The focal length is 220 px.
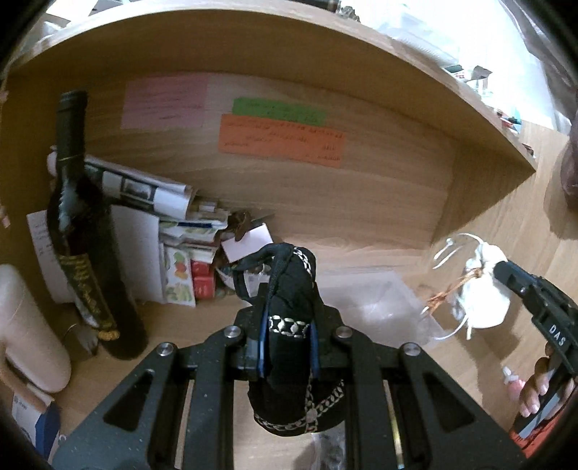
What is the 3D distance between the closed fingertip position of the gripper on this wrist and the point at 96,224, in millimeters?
166

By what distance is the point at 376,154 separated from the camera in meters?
0.36

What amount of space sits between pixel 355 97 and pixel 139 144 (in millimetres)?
358

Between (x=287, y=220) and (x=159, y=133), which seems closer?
(x=159, y=133)

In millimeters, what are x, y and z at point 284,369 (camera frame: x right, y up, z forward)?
(-2, -56, 80)

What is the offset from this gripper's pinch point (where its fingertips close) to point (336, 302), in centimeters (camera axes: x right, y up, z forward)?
(7.8, -7.5, 21.2)

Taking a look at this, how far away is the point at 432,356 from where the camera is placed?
267 millimetres

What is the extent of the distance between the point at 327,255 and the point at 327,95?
303 millimetres

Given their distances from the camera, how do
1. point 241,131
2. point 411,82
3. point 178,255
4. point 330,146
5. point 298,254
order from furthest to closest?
point 330,146 → point 241,131 → point 178,255 → point 411,82 → point 298,254

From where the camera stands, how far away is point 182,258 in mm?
258

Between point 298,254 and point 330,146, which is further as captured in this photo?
point 330,146

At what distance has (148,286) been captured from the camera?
10.06 inches

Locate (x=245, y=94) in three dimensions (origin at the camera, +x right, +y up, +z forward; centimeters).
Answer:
(-6.3, 20.7, 27.9)

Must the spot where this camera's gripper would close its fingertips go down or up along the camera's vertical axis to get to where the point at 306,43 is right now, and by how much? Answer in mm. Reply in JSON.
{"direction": "up", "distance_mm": 184}

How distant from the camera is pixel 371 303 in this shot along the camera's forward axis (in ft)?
1.22

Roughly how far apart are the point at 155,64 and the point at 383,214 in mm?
473

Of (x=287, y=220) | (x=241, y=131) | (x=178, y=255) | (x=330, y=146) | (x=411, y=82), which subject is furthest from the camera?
(x=287, y=220)

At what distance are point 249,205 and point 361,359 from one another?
0.33 m

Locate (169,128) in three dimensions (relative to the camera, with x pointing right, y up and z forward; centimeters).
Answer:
(-18.1, 16.2, 27.7)

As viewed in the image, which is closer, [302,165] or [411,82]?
[411,82]

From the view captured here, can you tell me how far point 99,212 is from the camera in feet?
0.45

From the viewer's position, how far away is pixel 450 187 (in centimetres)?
42.6

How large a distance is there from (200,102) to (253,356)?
1.093ft

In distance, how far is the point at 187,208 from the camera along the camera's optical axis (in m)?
0.22

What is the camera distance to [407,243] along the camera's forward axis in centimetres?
48.3

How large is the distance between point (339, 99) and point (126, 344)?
45.5 centimetres

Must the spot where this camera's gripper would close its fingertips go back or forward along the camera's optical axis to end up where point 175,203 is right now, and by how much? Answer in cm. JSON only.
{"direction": "forward", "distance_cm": 8.3}
